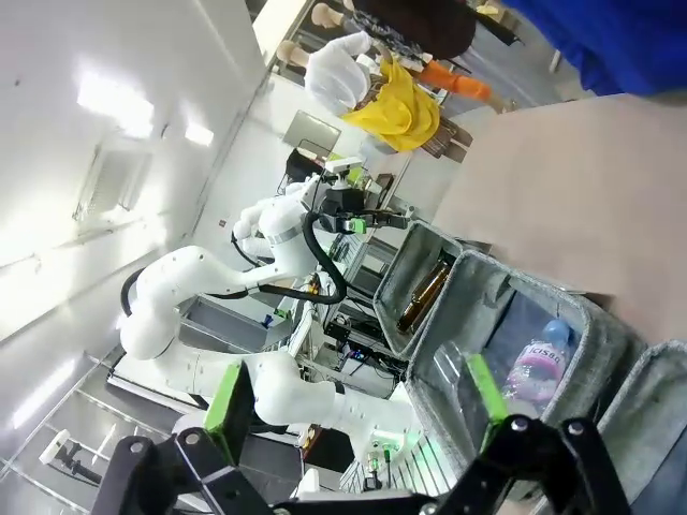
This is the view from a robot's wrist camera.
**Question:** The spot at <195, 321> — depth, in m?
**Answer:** Looks like 5.431 m.

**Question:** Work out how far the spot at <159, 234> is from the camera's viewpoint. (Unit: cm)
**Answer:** Estimated at 429.5 cm.

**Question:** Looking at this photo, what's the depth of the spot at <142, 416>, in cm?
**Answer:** Roughly 314.9 cm.

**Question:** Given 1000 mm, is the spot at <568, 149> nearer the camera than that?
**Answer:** yes

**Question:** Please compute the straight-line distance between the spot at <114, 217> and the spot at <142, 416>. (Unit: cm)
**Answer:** I'd say 188.3 cm.

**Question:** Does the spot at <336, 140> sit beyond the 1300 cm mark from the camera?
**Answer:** no

